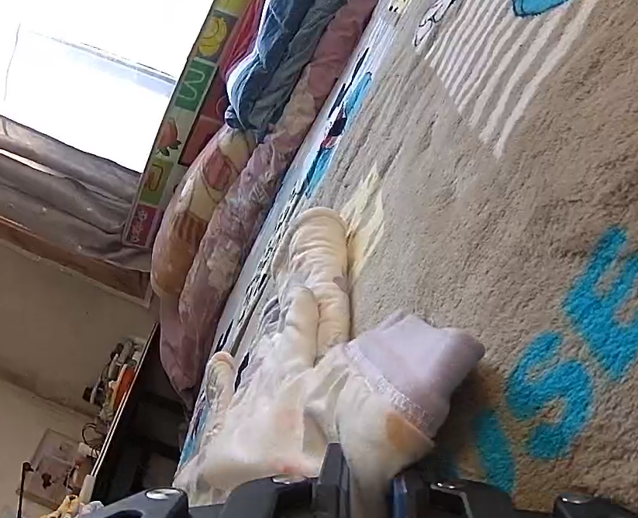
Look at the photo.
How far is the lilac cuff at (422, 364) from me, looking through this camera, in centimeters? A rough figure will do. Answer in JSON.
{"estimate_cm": 13}
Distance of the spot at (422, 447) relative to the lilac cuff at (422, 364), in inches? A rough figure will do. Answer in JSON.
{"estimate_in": 1}
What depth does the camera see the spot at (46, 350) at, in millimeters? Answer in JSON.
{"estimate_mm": 2307}
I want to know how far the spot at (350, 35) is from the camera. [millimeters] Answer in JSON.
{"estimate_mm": 1200}
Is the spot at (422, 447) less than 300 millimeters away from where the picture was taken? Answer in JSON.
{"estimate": true}
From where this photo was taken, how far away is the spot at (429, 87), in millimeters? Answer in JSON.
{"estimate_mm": 368}
